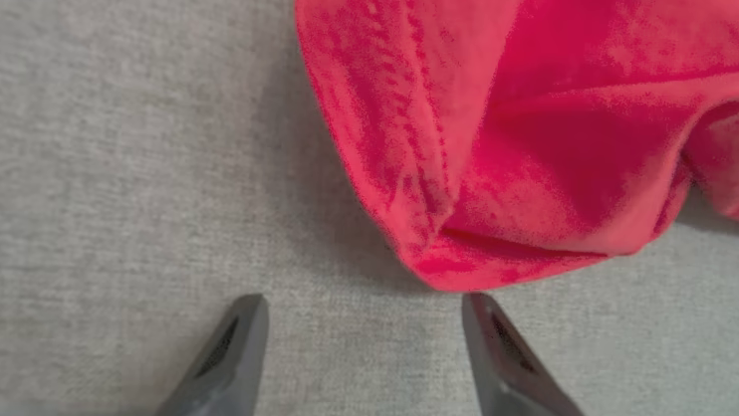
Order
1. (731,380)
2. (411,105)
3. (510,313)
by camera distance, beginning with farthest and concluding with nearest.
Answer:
(731,380)
(510,313)
(411,105)

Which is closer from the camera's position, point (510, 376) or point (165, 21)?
point (510, 376)

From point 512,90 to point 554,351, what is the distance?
3.22 inches

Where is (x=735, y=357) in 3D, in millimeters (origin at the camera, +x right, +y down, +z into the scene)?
(147, 60, 190)

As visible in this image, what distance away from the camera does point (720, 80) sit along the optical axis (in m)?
0.091

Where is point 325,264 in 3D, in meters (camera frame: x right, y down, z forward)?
(-0.010, 0.012, 0.107)

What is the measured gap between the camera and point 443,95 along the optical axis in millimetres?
77

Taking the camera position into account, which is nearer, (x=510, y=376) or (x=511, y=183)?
(x=510, y=376)

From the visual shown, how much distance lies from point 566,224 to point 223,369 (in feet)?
0.240

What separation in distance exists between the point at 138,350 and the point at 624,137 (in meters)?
0.098

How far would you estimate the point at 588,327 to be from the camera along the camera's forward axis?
149mm

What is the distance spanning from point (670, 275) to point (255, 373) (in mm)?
156

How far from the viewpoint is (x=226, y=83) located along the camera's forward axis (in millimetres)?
102

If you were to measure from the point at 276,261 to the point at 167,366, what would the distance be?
2.8 cm

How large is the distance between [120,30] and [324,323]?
0.070m

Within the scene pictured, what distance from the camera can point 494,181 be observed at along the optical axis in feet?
0.333

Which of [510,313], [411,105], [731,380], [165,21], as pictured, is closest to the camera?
[411,105]

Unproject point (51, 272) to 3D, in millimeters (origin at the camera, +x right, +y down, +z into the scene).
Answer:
(-53, 11, 81)

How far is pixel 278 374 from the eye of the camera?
0.329 feet

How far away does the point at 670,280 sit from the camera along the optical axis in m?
0.174

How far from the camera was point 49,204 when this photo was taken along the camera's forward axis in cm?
8.2

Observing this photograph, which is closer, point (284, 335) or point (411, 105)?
point (411, 105)

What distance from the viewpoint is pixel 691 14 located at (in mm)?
91
